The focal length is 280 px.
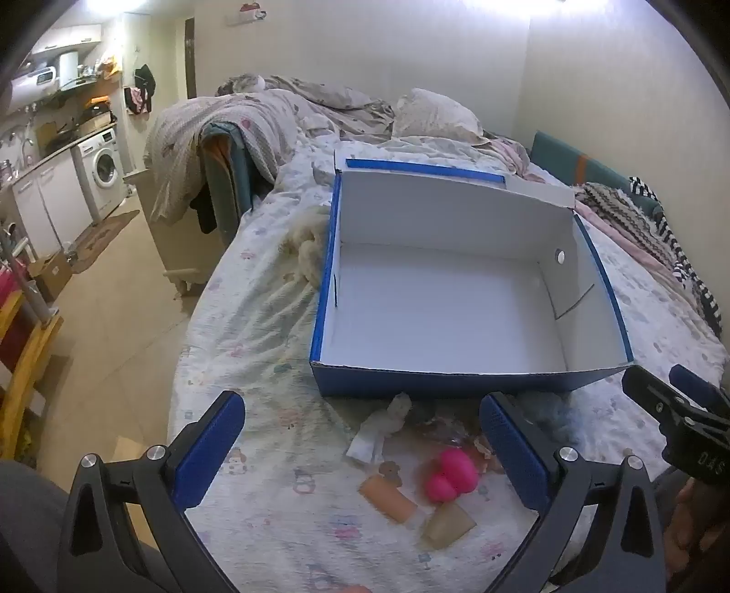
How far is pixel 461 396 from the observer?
0.265 m

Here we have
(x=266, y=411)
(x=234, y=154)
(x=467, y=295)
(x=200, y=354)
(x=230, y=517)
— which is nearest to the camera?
(x=230, y=517)

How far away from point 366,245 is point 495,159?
0.954 metres

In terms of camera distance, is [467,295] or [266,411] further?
[467,295]

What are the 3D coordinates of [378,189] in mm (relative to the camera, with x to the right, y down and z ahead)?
(20, -144, 313)

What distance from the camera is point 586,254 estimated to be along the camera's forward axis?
28.0 cm

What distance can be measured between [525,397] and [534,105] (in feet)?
6.538

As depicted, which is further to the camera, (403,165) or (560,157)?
(560,157)

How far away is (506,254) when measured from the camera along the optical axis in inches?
15.50

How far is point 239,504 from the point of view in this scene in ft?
0.623

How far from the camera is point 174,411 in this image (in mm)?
244

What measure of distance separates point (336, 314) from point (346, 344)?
41mm

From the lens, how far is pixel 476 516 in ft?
0.640

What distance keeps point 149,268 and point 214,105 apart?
997 millimetres

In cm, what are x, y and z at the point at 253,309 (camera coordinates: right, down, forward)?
(-14.5, -0.2, 35.6)

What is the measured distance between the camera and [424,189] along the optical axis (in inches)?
12.22

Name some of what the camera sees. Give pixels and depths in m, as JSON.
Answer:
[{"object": "bright pink rounded squishy toy", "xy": [450, 475], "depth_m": 0.205}, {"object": "peach-coloured foam cylinder", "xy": [388, 497], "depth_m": 0.209}, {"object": "white printed bedsheet", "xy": [256, 329], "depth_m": 0.337}]

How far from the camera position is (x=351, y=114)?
48.96 inches
